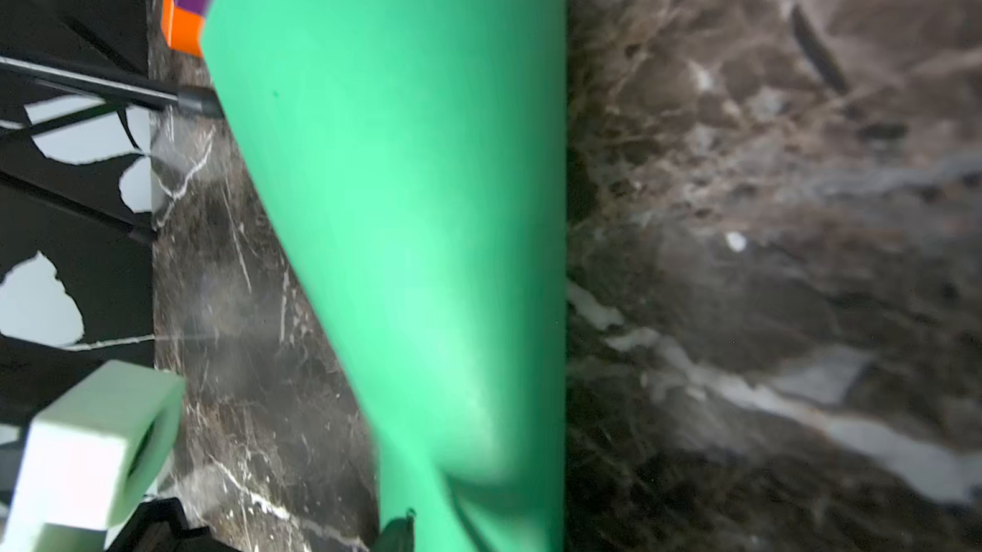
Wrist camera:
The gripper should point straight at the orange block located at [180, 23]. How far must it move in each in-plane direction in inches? left by 7.6 and up by 4.4
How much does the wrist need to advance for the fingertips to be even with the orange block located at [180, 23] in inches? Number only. 9.7
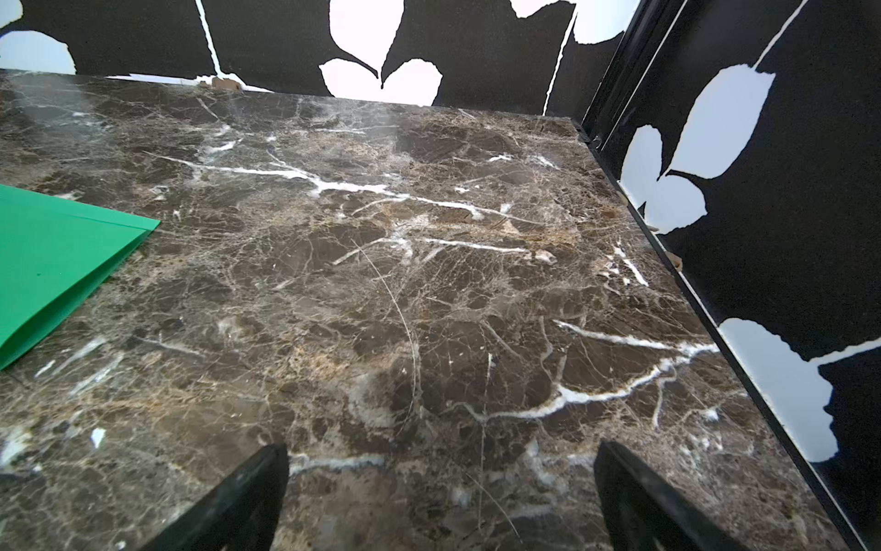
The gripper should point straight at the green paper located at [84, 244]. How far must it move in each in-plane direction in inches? left by 8.5 and up by 0.9
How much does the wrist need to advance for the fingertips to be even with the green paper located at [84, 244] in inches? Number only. 4.5
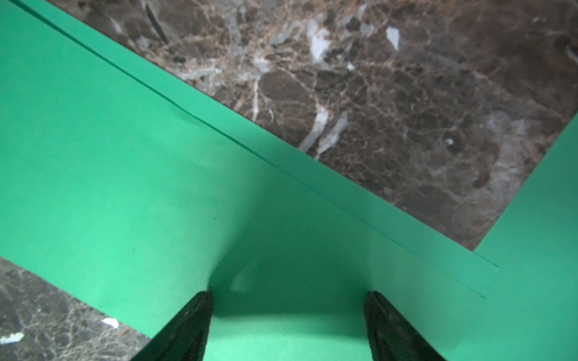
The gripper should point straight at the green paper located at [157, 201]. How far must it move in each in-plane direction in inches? left by 2.4 and up by 1.5
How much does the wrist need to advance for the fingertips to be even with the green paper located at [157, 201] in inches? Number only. 0.8
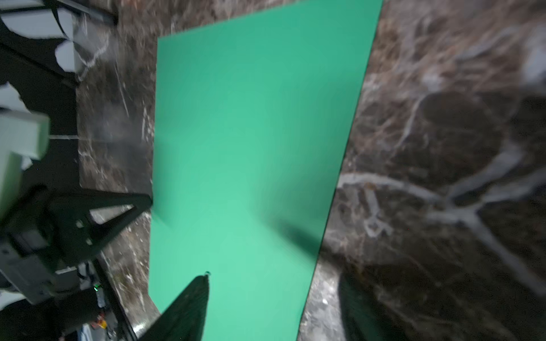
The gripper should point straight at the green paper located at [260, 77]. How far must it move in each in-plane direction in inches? left by 0.3 and up by 3.4
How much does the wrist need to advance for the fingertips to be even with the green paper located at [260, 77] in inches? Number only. 2.7
